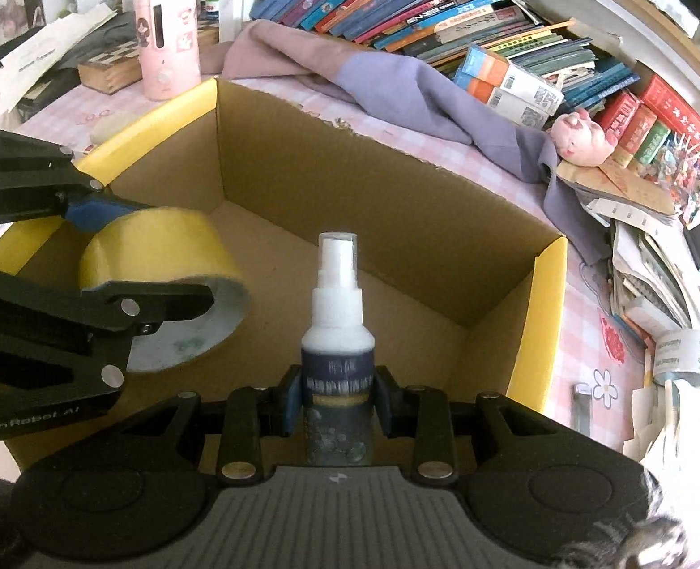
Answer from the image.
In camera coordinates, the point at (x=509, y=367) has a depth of 13.5 cm.
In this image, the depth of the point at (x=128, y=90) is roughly 37.3 cm.
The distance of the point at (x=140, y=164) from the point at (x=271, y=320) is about 13.5 cm.
